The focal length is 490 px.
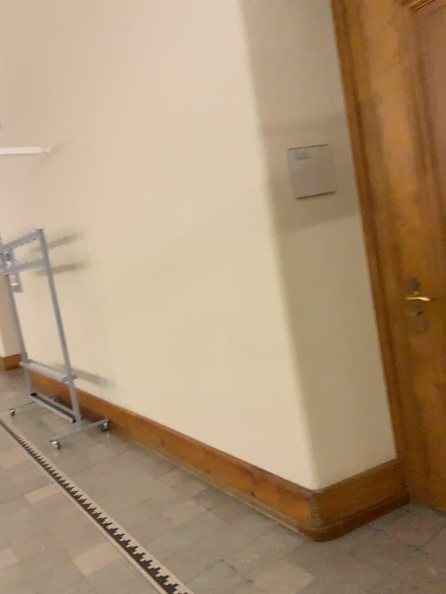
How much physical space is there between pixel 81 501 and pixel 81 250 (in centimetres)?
199

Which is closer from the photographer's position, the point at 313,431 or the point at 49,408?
the point at 313,431

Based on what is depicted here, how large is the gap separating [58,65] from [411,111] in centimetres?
280

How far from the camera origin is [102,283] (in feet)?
12.7

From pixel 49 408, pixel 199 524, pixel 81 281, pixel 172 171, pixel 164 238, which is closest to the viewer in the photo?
pixel 199 524

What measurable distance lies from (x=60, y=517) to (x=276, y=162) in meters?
2.30

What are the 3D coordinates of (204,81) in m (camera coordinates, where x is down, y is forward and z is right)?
(-0.98, 2.31, -0.08)

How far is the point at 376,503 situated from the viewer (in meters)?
2.34

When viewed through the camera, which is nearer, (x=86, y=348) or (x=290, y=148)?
(x=290, y=148)

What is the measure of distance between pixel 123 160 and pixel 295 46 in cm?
141

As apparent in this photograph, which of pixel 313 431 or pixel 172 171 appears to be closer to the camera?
pixel 313 431

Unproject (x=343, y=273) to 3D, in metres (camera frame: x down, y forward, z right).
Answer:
(-0.08, 2.28, 0.56)

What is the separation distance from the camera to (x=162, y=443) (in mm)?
3449

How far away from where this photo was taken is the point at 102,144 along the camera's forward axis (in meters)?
3.37

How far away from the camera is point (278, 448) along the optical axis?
2.40 metres

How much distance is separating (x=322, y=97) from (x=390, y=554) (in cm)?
198

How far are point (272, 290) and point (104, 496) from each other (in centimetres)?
174

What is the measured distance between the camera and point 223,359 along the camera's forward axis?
267 centimetres

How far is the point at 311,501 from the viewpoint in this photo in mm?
2234

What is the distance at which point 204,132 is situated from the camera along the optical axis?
239cm

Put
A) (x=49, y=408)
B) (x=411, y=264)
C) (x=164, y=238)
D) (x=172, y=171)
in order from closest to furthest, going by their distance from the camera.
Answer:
(x=411, y=264), (x=172, y=171), (x=164, y=238), (x=49, y=408)

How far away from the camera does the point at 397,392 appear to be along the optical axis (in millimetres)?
2332

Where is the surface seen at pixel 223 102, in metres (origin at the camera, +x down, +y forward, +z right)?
(-0.85, 2.23, 0.00)
